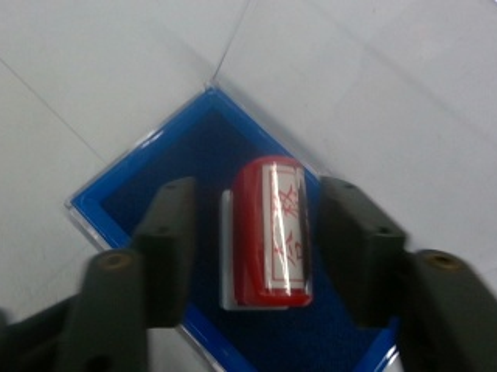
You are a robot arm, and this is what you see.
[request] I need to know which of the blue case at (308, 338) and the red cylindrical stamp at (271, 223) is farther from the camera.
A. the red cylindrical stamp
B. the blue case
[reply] B
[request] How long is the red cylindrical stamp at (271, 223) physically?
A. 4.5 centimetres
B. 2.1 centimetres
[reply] A
